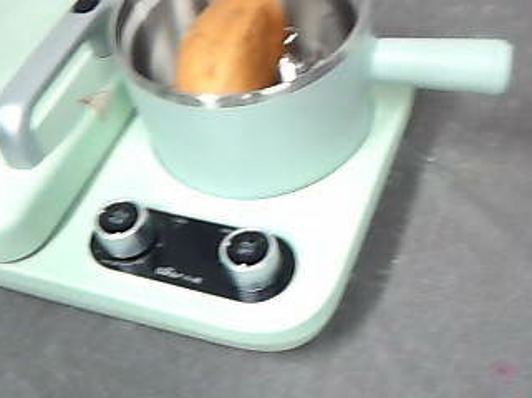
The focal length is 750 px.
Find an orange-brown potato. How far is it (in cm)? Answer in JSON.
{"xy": [229, 42], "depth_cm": 43.3}
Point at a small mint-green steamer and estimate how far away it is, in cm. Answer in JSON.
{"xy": [251, 115], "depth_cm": 41.2}
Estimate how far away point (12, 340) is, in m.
0.50
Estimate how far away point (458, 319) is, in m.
0.46
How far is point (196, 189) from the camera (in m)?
0.48
